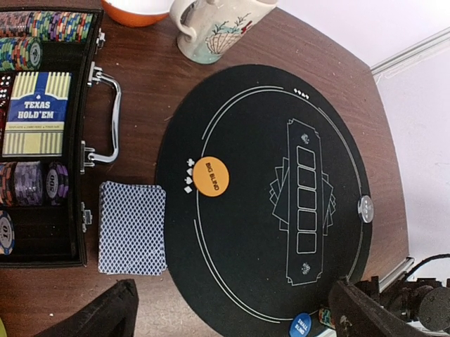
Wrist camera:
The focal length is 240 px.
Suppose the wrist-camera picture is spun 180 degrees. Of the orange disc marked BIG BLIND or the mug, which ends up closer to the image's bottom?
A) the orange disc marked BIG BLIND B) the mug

B

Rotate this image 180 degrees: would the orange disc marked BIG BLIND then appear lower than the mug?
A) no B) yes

A

